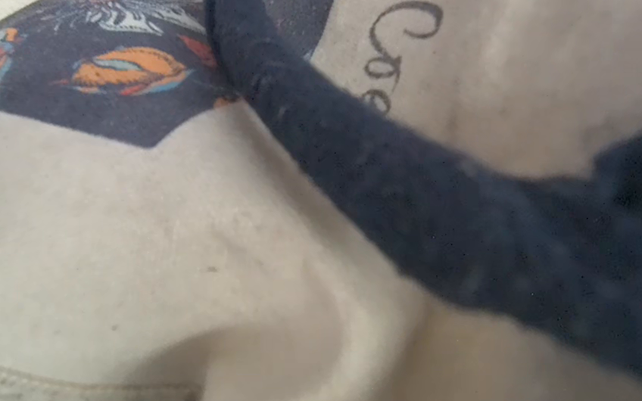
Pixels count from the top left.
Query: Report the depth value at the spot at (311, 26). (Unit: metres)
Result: 0.118
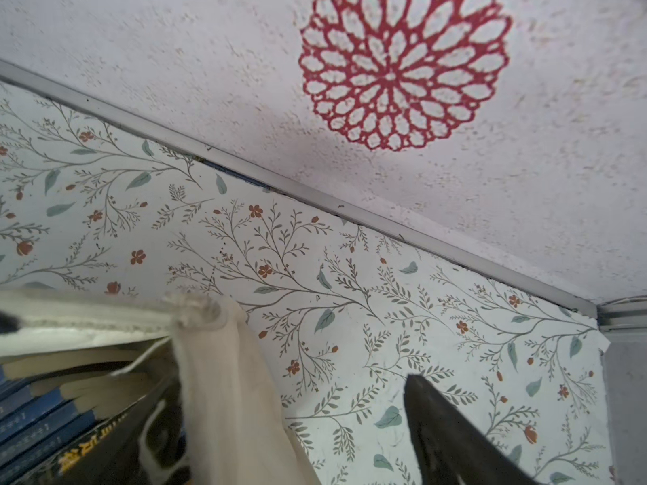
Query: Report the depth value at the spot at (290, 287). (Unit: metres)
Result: 0.331
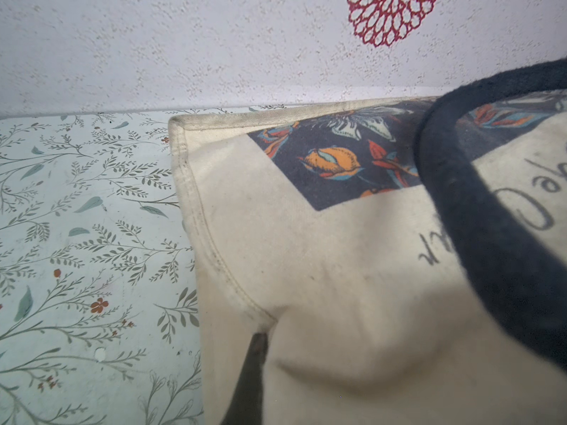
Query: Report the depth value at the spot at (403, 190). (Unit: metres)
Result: 0.101
